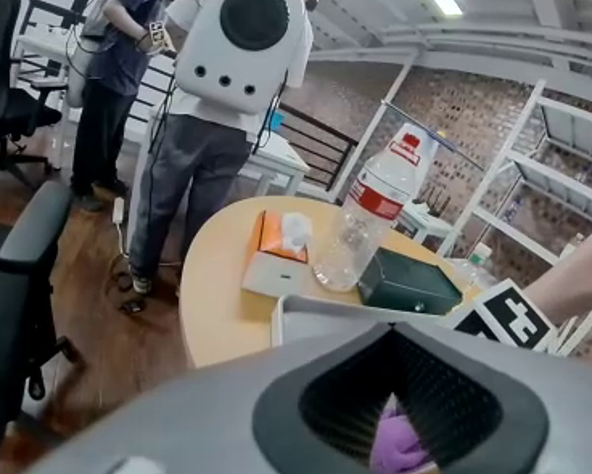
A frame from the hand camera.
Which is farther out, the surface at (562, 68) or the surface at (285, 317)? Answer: surface at (562, 68)
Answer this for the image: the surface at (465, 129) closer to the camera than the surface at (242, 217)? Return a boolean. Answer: False
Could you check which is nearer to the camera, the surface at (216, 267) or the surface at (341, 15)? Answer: surface at (216, 267)
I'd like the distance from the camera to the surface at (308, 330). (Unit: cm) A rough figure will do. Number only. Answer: 35
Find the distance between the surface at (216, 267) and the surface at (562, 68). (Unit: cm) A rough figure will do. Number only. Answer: 277
